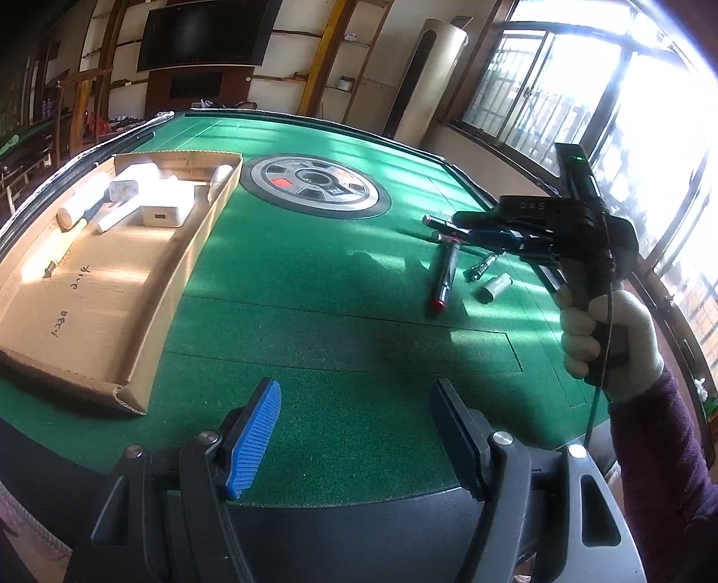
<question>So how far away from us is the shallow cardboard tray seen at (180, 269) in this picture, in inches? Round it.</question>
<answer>approximately 6 inches</answer>
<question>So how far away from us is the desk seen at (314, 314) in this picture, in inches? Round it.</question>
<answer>approximately 8 inches</answer>
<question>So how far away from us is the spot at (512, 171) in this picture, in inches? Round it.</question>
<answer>approximately 48 inches</answer>
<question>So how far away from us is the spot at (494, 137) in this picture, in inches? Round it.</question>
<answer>approximately 56 inches</answer>
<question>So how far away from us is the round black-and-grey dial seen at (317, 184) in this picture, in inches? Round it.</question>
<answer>approximately 14 inches</answer>
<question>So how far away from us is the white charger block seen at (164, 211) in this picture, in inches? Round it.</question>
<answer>approximately 8 inches</answer>
